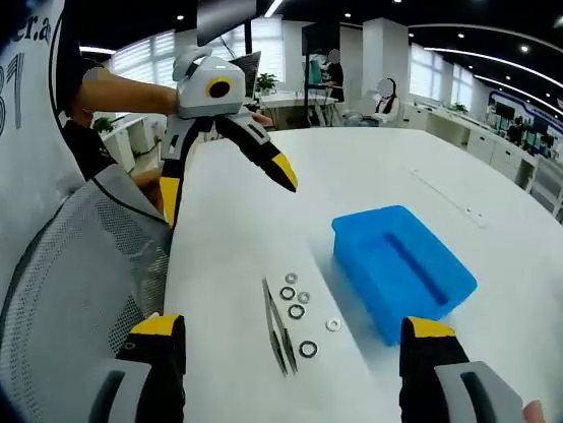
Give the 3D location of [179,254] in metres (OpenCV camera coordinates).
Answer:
(-0.155, 0.063, 0.295)

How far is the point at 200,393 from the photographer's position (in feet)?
0.455

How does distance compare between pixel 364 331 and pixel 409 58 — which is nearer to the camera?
pixel 364 331

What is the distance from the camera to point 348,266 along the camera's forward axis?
0.799ft

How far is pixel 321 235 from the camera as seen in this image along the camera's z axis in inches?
12.55

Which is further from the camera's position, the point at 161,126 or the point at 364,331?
the point at 161,126

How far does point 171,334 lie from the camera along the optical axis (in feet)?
0.264

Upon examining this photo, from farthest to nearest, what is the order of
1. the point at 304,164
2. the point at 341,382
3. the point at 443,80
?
the point at 443,80 → the point at 304,164 → the point at 341,382

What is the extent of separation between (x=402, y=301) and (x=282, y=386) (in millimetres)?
166

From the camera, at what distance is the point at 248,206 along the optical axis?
390 mm

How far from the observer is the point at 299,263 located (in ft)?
0.900

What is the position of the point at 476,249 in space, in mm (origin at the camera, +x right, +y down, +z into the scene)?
(342, 62, 259)

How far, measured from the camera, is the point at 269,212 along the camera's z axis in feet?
1.232

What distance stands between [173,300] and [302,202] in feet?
0.892

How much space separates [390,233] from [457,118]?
3508 millimetres

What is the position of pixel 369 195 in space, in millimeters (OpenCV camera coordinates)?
(176, -33, 409)

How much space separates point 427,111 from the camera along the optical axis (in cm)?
236.4

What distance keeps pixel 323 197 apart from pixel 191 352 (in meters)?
0.336

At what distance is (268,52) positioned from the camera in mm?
3476

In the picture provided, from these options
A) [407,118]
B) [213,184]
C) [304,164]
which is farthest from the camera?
[407,118]

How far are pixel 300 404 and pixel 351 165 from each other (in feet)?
1.728

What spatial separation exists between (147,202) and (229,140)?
20.57 inches

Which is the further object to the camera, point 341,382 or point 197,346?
point 197,346
